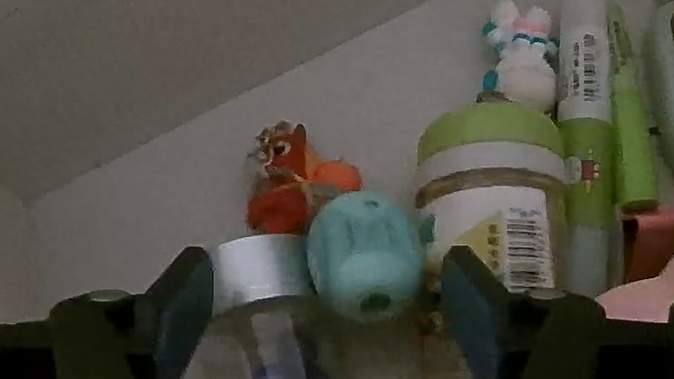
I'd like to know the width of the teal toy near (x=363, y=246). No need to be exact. ~3 cm.
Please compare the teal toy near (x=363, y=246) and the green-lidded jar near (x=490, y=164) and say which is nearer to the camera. The teal toy.
